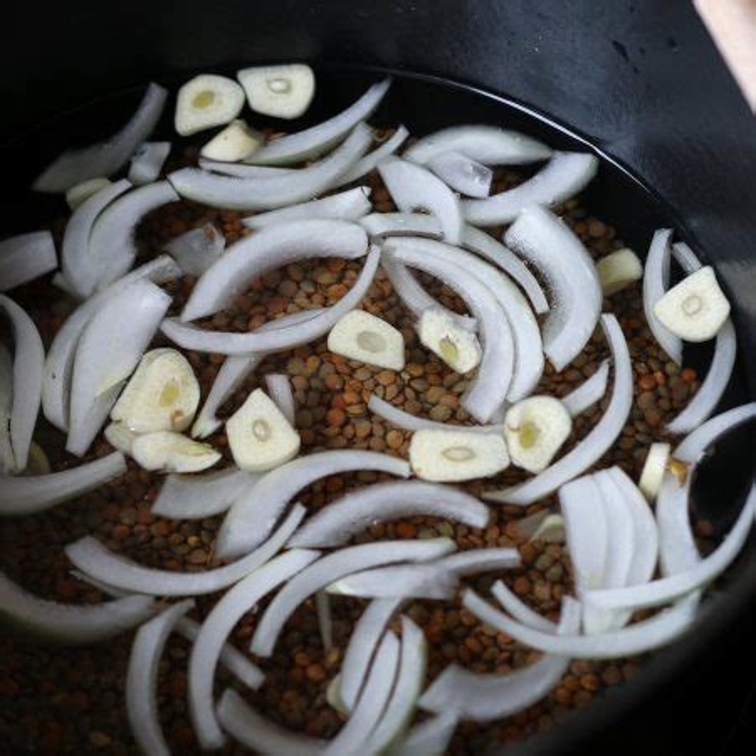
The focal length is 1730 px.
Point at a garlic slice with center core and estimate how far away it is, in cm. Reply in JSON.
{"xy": [261, 434], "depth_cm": 39.3}
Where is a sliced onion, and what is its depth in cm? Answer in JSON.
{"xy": [274, 333], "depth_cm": 40.7}
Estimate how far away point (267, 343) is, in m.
0.406
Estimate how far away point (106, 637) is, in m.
0.376
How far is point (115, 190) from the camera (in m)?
0.427
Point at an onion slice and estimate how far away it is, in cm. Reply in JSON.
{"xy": [173, 580], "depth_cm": 38.0}
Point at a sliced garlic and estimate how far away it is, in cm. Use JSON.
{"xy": [457, 454], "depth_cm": 39.3}
